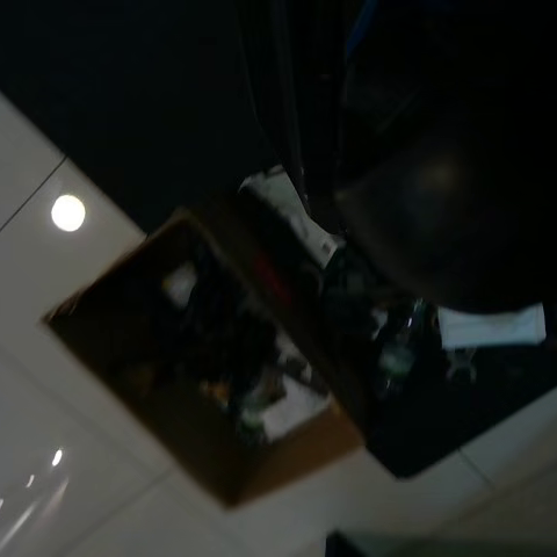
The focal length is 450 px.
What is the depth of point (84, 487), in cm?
89.4
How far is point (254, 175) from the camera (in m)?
0.69
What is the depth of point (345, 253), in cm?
71.1
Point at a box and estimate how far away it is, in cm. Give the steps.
Position in the image: (247, 238)
Endpoints: (145, 426), (315, 292)
Apparent size = sqrt((315 - 145)**2 + (426 - 292)**2) = 216 px
Real size ~ 31.7 cm
Distance = focal length * real size / apparent size = 450 * 31.7 / 216 = 66.0 cm
